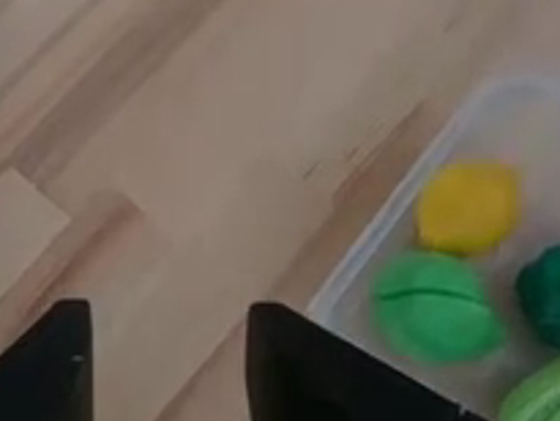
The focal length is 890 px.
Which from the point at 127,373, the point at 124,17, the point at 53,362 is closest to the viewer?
the point at 53,362

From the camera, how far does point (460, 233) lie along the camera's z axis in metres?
0.420

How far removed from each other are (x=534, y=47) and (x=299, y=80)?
12.7 cm

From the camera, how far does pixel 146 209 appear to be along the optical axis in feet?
1.427

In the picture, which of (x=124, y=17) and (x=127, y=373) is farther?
(x=124, y=17)

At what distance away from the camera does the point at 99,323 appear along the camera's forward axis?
16.39 inches

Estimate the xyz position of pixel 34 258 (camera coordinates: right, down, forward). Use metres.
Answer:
(-0.119, 0.023, 0.417)

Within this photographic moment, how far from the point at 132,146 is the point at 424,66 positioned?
159mm

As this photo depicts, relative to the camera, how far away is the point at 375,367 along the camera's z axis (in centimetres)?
8.8

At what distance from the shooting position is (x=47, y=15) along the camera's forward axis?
1.476ft

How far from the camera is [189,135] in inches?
17.69

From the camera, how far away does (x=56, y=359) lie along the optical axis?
85 mm

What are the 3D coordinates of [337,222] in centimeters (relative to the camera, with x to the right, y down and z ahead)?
(2.6, 0.6, 45.4)

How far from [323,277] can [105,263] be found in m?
0.107

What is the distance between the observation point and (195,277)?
1.416 ft

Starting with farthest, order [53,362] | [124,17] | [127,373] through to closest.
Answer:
[124,17]
[127,373]
[53,362]

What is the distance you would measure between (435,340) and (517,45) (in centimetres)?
18.1

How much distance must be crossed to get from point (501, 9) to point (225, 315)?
0.224 meters

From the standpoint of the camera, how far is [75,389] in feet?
0.266

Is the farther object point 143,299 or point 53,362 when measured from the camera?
point 143,299

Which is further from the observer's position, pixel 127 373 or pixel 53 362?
pixel 127 373

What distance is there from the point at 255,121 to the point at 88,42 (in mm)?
96

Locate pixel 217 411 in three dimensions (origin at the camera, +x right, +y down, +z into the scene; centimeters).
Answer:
(-3.1, 9.4, 41.8)
